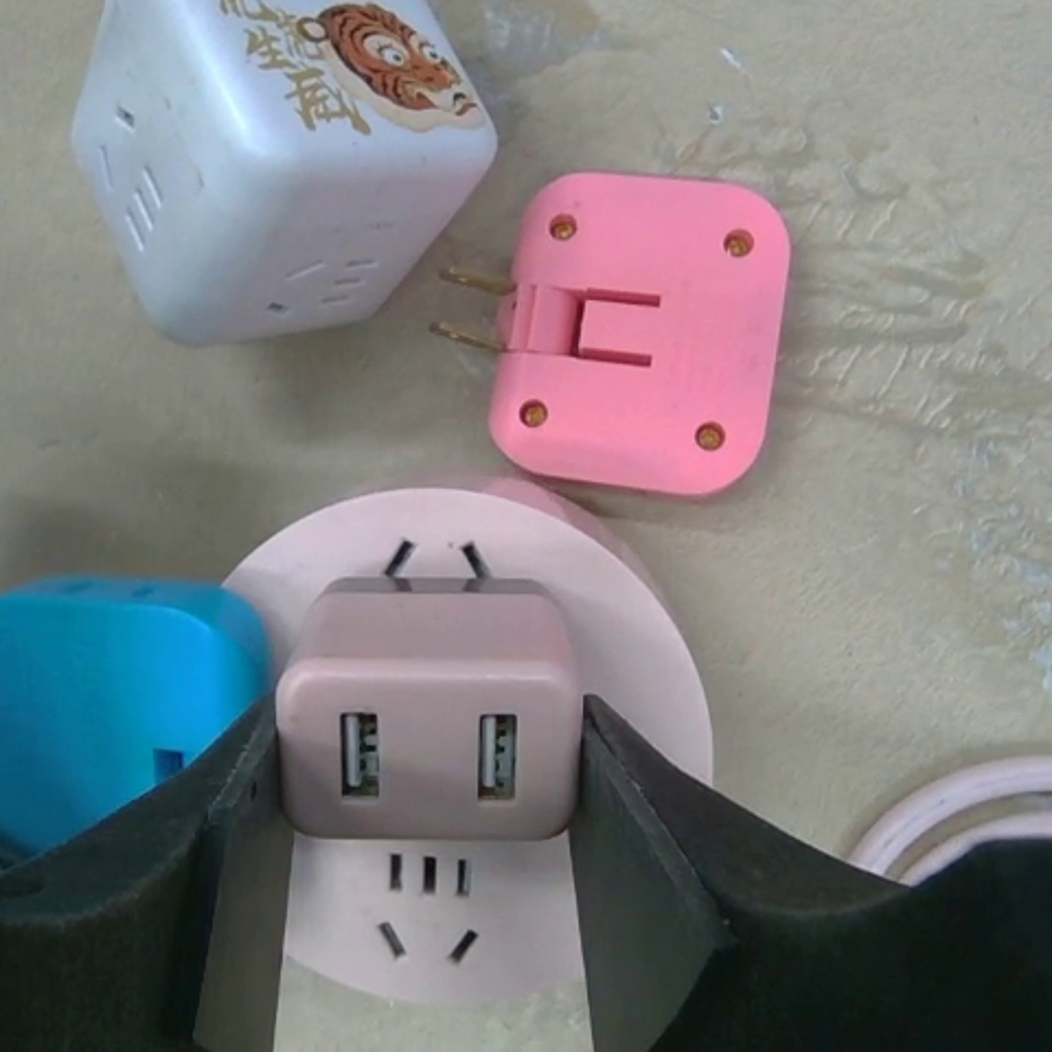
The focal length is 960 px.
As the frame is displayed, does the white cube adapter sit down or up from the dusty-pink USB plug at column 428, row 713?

up

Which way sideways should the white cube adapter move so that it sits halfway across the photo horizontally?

right

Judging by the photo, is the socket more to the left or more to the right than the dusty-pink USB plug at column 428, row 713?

right

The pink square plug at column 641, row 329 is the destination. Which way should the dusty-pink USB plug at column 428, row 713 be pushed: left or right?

right

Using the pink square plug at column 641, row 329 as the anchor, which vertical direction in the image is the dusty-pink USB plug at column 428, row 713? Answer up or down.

down

